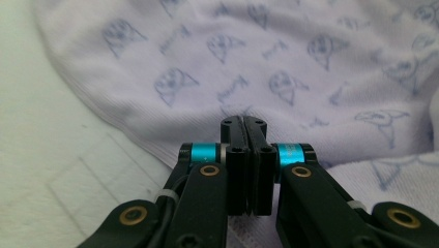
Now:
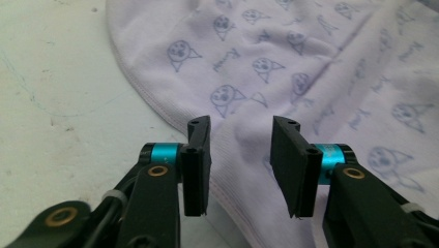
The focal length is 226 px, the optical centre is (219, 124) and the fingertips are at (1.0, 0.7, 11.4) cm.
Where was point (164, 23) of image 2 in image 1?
[103, 2]
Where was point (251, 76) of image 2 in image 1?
[204, 57]
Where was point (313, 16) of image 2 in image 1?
out of view
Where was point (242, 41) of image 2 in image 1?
[195, 17]
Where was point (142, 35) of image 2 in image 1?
[74, 17]
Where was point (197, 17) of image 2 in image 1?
out of view
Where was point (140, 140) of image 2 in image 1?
[70, 142]
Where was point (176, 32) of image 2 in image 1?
[115, 11]
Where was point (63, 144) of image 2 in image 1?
out of view
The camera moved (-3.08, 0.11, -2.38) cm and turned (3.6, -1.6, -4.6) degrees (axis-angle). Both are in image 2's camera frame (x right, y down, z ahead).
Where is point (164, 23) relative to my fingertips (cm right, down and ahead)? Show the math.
In image 1: (103, 2)
Lens distortion: small
Corrected for the turn = (103, 2) rotated by (-3.6, 1.6, 4.6) degrees = (123, 13)
Parallax in x = 123 - 164 = -41 px
Pixels from centre = 123 - 219 = -96 px
Depth = (focal length · move right - pixels from centre · move ahead) / parallax = (226 · (-3.08) - (-96) · (-2.38)) / (-41) = (-696.08 - 228.48) / (-41) = -924.56 / (-41) = 22.6 cm
Right of the camera ≈ -5.6 cm
Down from the camera ≈ -10.2 cm
Offset = (right, down, depth) - fingertips = (-5.6, -10.2, 22.6) - (1.0, 0.7, 11.4) = (-6.6, -10.9, 11.2) cm
Is that point where the fingertips would close? no
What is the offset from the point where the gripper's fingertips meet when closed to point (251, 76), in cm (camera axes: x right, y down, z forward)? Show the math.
In image 1: (204, 57)
Lens distortion: small
Corrected for the turn = (204, 57) rotated by (-3.6, 1.6, 4.6) degrees = (215, 72)
Parallax in x = 215 - 251 = -36 px
Pixels from centre = 215 - 219 = -4 px
Depth = (focal length · move right - pixels from centre · move ahead) / parallax = (226 · (-3.08) - (-4) · (-2.38)) / (-36) = (-696.08 - 9.52) / (-36) = -705.6 / (-36) = 19.6 cm
Right of the camera = (x - centre x) · depth / focal length = (251 - 219) · 19.6 / 226 = 2.8 cm
Down from the camera = (y - centre y) · depth / focal length = (76 - 124) · 19.6 / 226 = -4.2 cm
Offset = (right, down, depth) - fingertips = (2.8, -4.2, 19.6) - (1.0, 0.7, 11.4) = (1.8, -4.9, 8.2) cm
Is that point where the fingertips would close? no
